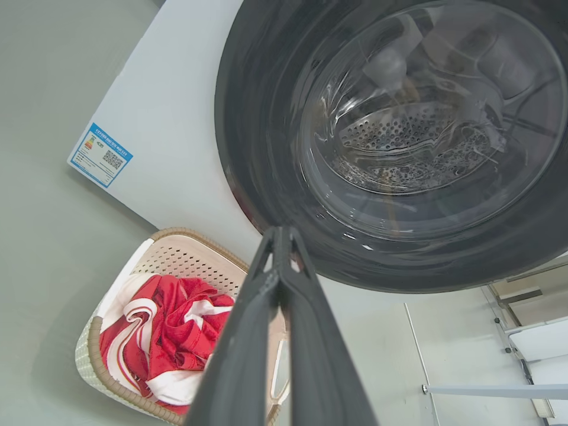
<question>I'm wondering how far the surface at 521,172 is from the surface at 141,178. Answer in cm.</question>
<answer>53.4cm</answer>
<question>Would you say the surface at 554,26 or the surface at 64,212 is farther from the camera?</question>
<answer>the surface at 64,212</answer>
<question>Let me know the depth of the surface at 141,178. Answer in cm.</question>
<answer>45.8cm</answer>
